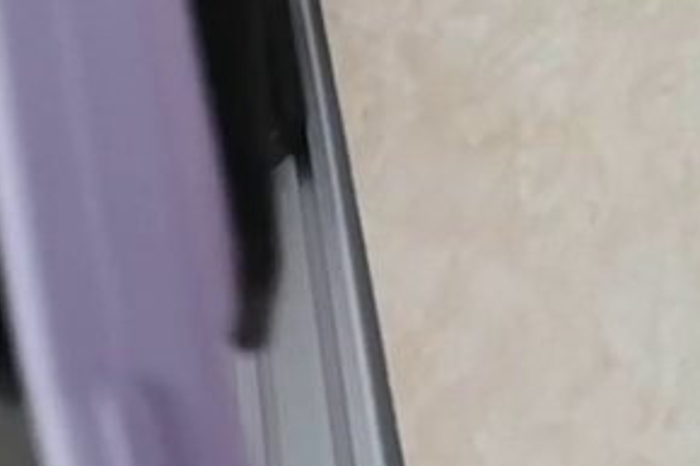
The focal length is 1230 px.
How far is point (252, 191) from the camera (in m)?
0.086
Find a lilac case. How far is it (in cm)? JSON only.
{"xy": [76, 18], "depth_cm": 6.9}
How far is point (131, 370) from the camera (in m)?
0.069
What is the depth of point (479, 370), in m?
0.319
